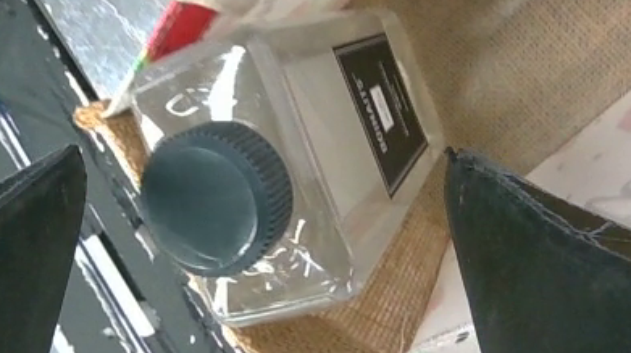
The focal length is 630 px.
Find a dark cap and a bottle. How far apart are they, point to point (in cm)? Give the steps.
Dark cap: at (217, 195), depth ≈ 14.0 cm
Bottle: at (292, 134), depth ≈ 15.1 cm
Difference in the image plane ≈ 2.2 cm
Depth difference = 15.1 - 14.0 = 1.1 cm
Straight-line distance = √(difference in the image plane² + depth difference²) = √(2.2² + 1.1²) = 2.5 cm
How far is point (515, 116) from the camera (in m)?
0.282
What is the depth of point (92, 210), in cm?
38.8
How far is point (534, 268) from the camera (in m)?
0.099
